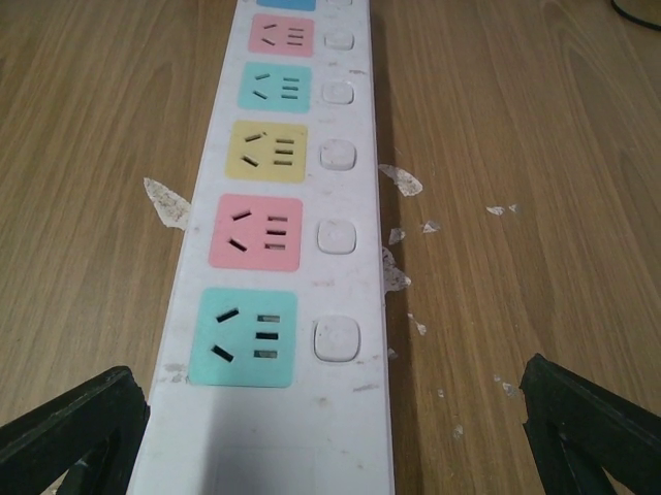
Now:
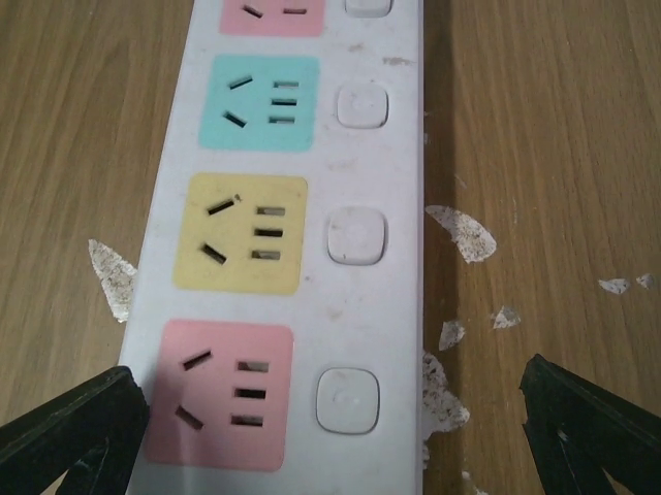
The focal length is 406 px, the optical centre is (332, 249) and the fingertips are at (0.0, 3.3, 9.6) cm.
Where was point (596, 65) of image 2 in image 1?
[478, 94]
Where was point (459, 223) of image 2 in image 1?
[398, 174]
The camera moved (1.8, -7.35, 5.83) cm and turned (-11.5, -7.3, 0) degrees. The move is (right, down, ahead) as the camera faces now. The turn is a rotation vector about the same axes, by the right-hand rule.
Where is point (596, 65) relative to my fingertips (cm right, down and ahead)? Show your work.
Same point in image 1: (478, 94)
Lens distortion: small
With the camera's turn undone = (478, 94) rotated by (11.5, 7.3, 0) degrees = (560, -22)
Disparity in y = -22 - 65 = -87 px
Pixels from centre = -22 - 249 = -271 px
Depth = (focal length · move down - pixels from centre · move ahead) / disparity = (406 · (-7.35) - (-271) · 5.83) / (-87) = (-2984.1 - (-1579.93)) / (-87) = -1404.17 / (-87) = 16.1 cm
Right of the camera ≈ 10.6 cm
Down from the camera ≈ -7.4 cm
Offset = (right, down, depth) - fingertips = (10.6, -7.4, 16.1) - (0.0, 3.3, 9.6) = (10.6, -10.7, 6.5) cm
Between the fingers? no
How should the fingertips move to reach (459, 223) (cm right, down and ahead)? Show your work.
Same point in image 1: (398, 174)
Lens distortion: small
With the camera's turn undone = (398, 174) rotated by (11.5, 7.3, 0) degrees = (459, 81)
Disparity in y = 81 - 223 = -142 px
Pixels from centre = 81 - 249 = -168 px
Depth = (focal length · move down - pixels from centre · move ahead) / disparity = (406 · (-7.35) - (-168) · 5.83) / (-142) = (-2984.1 - (-979.44)) / (-142) = -2004.66 / (-142) = 14.1 cm
Right of the camera = (x - centre x) · depth / focal length = (459 - 332) · 14.1 / 406 = 4.4 cm
Down from the camera = (y - centre y) · depth / focal length = (223 - 249) · 14.1 / 406 = -0.9 cm
Offset = (right, down, depth) - fingertips = (4.4, -0.9, 14.1) - (0.0, 3.3, 9.6) = (4.4, -4.2, 4.5) cm
Between the fingers? no
